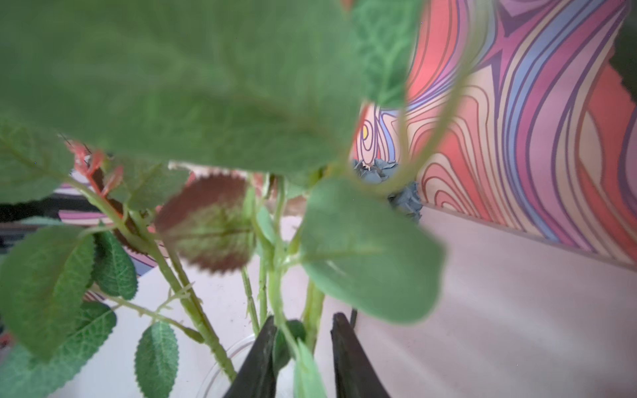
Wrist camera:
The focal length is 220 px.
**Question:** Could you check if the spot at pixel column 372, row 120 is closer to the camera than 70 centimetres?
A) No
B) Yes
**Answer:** B) Yes

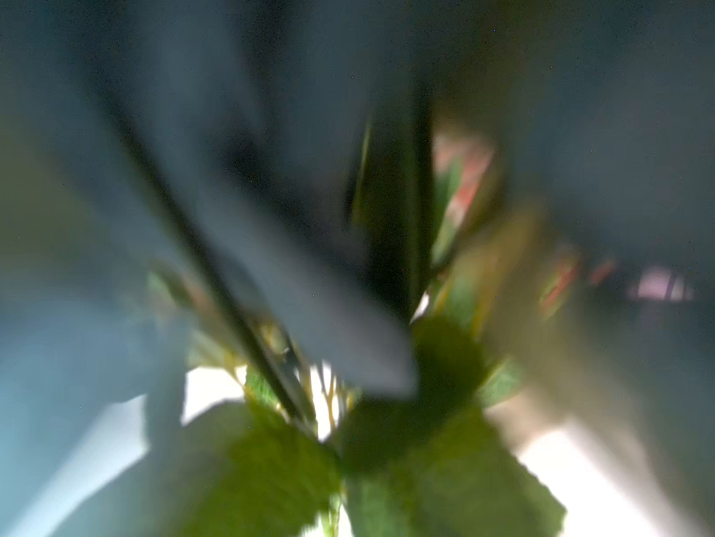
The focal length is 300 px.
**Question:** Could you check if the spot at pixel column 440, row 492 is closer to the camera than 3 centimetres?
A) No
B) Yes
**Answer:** A) No

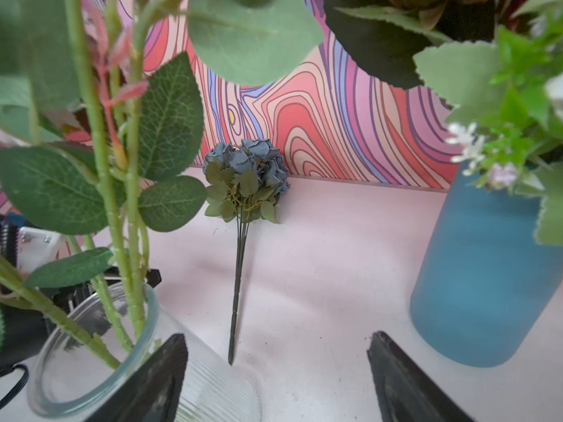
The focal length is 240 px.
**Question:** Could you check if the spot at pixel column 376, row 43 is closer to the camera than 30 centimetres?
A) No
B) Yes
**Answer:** B) Yes

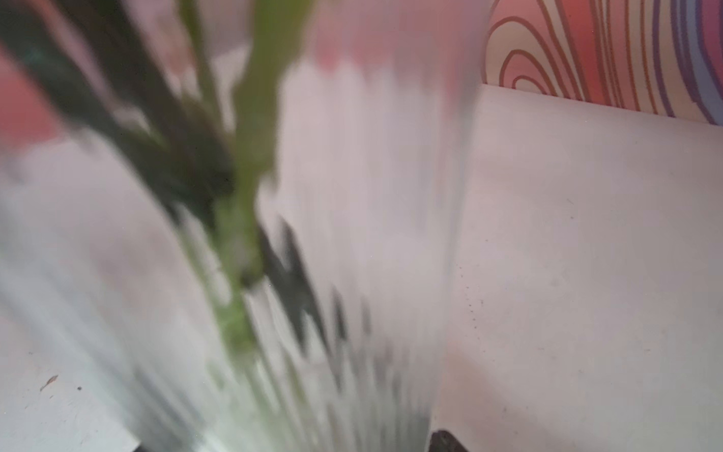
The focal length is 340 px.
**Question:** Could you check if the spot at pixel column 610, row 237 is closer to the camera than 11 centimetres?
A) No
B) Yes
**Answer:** A) No

